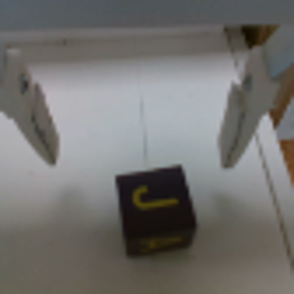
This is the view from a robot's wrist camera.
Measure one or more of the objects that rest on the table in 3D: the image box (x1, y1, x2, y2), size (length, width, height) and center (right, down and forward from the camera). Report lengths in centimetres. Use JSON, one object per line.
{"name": "dark letter cube", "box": [116, 168, 196, 256], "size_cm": [3.6, 3.4, 3.5], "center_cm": [0.4, 3.6, 19.6]}

